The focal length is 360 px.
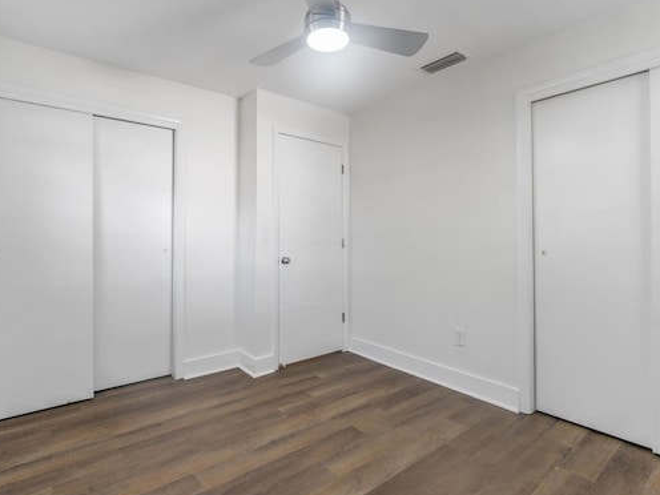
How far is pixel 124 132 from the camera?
8.76 feet

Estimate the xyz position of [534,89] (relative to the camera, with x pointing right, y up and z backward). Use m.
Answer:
(1.34, 1.04, -2.43)

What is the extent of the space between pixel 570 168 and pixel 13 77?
3606 millimetres

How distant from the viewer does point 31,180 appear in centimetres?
224

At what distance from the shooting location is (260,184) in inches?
121

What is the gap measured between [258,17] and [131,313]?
230cm

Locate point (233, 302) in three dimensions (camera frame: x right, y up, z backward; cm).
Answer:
(-90, -51, -325)

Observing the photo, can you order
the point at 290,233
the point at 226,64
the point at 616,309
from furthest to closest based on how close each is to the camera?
the point at 290,233 → the point at 226,64 → the point at 616,309

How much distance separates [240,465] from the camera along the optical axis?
5.98ft

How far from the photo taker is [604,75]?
7.12ft

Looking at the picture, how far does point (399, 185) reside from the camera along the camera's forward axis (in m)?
3.26

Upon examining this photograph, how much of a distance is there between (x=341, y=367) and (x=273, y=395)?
803 millimetres

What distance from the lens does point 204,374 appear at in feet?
9.85

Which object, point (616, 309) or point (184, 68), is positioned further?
point (184, 68)

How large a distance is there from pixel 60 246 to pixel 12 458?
4.13 ft

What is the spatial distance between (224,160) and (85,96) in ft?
3.63

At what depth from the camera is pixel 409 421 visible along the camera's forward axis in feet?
7.64

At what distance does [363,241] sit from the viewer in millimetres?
3615

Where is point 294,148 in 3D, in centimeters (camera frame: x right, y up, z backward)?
(-34, 93, -333)

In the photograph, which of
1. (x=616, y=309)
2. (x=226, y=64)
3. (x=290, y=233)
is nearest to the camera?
(x=616, y=309)

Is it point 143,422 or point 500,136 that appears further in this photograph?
point 500,136

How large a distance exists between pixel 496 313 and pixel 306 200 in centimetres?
188

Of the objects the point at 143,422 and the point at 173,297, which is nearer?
the point at 143,422
